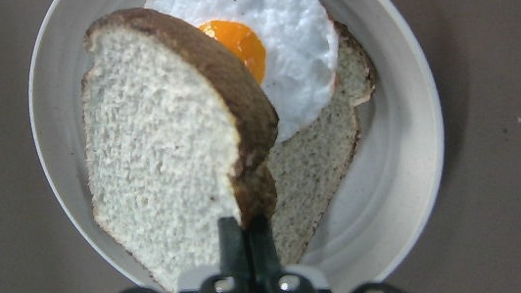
**If the gripper moves 2 centimetres in the direction it points, is it still short of the tanner slice at pixel (x=324, y=161), or not? Answer yes or no.**
Yes.

**In the image from the wrist camera, what shift lines the gripper up on the tanner slice at pixel (x=324, y=161), in centimetres? Answer in a sentence.**
The horizontal and vertical correction to target the tanner slice at pixel (x=324, y=161) is 3.9 centimetres right and 1.8 centimetres up.

**my fingertips and the fried egg at pixel (x=256, y=38): how far apart, in centimetres? Answer in a sentence.**
Right now, the fried egg at pixel (x=256, y=38) is 8.1 centimetres from the gripper tips.

